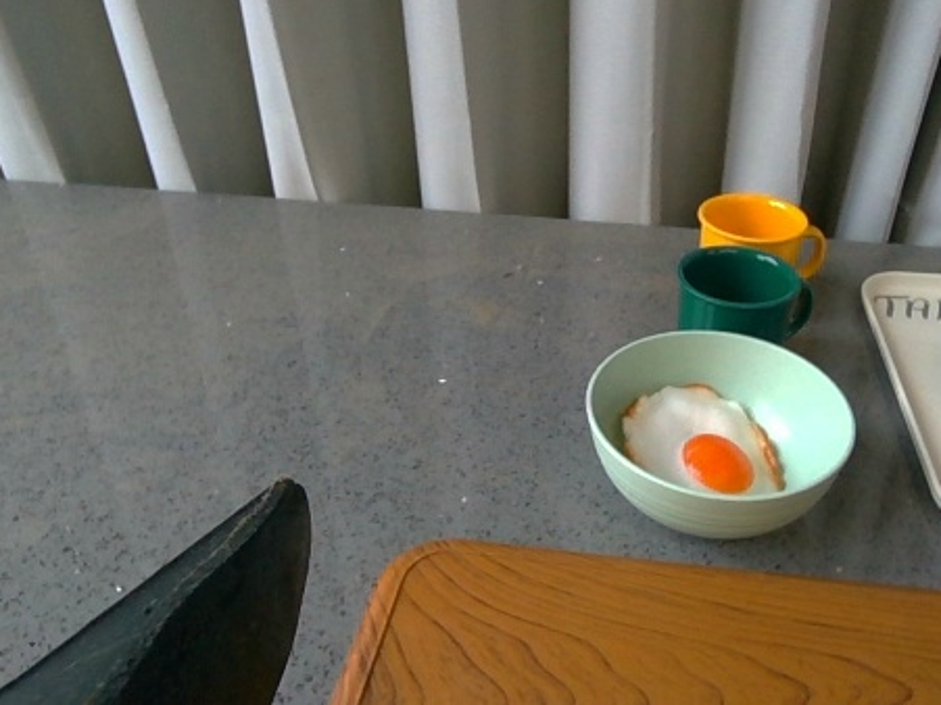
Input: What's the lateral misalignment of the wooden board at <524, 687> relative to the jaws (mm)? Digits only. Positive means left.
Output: +23
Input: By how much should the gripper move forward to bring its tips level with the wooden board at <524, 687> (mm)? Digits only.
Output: 135
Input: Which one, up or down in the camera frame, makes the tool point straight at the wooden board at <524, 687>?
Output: down
